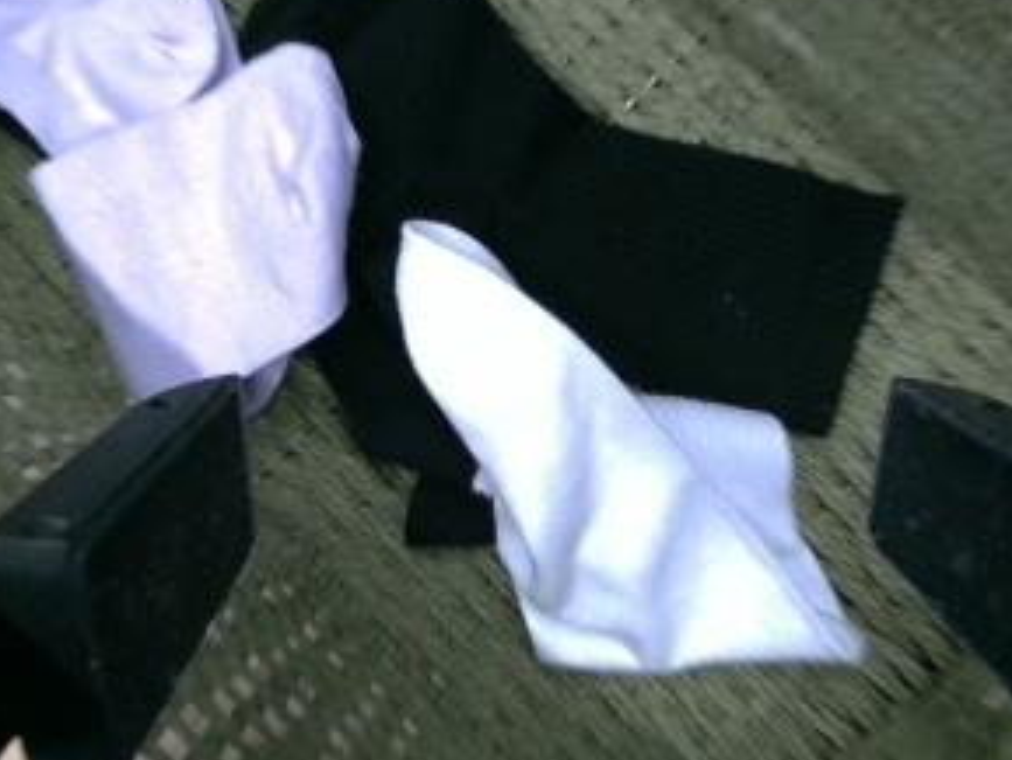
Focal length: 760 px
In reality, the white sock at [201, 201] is 82 millimeters wide.
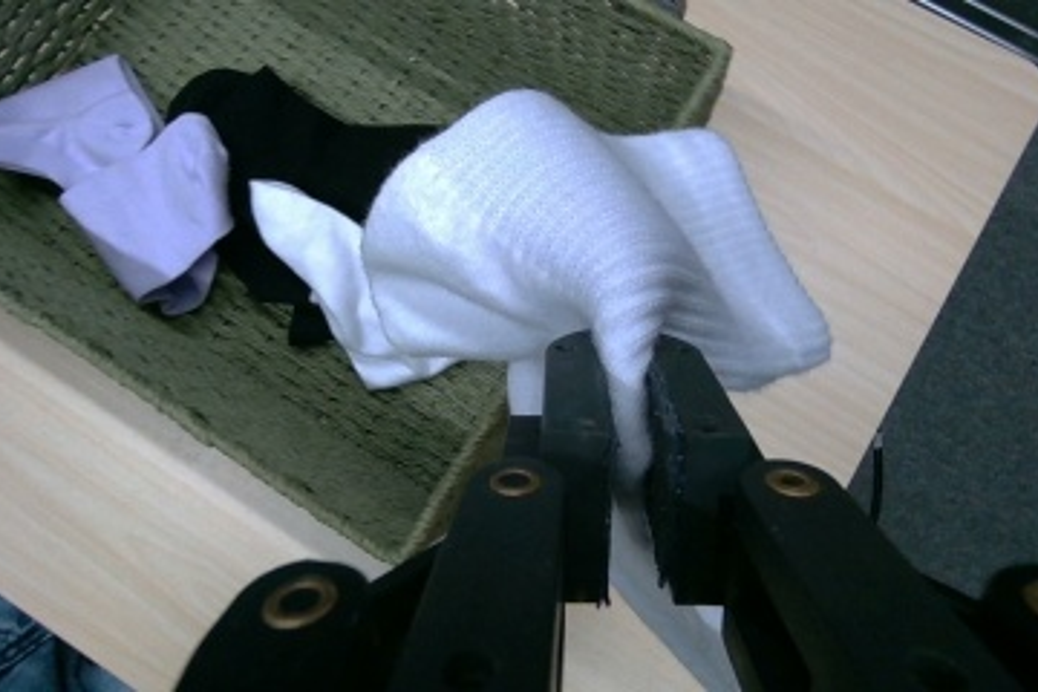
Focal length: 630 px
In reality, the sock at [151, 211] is 77 millimeters wide.
